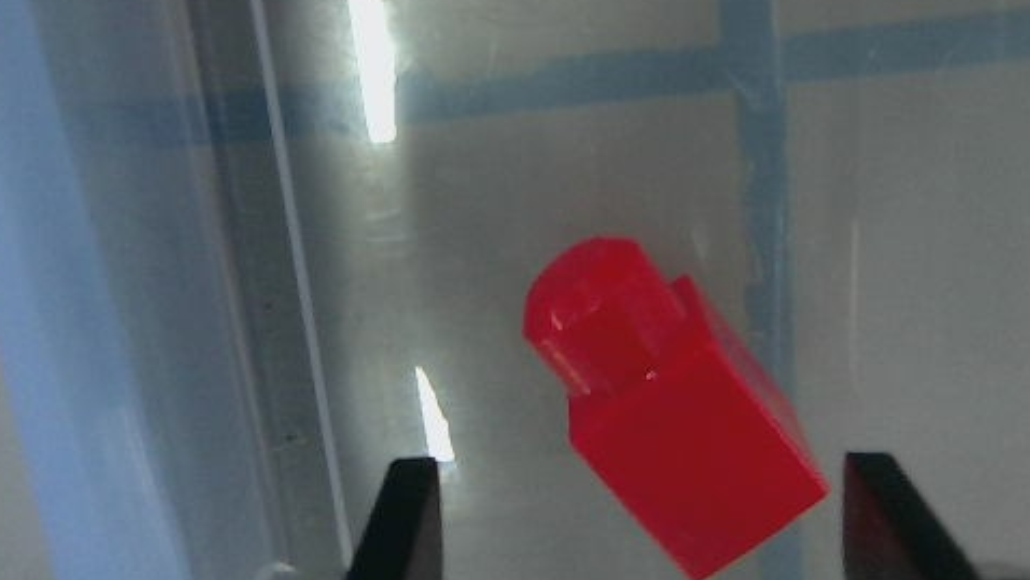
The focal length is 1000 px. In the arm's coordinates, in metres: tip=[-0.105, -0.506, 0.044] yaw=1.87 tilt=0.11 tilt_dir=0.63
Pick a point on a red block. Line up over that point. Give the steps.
Red block: at (677, 412)
Spot straight below the gripper: (630, 456)
Error right in the image ≈ 0.009 m
Error up in the image ≈ 0.008 m
Image right, in the arm's axes = (cos(yaw), sin(yaw)) = (cos(1.87), sin(1.87)) = (-0.295, 0.956)
Image up, in the arm's axes = (-sin(yaw), cos(yaw)) = (-0.956, -0.295)
Move = error right · image right + error up · image up = 0.009 · (-0.295, 0.956) + 0.008 · (-0.956, -0.295) = (-0.010, 0.006) m
Goal = tip + move = (-0.105, -0.506) + (-0.010, 0.006) = (-0.115, -0.500) m
Distance to move = √((-0.010)² + 0.006²) = 0.012 m
Lined up to begin with (within 0.02 m)? 0.012 < 0.02, so yes
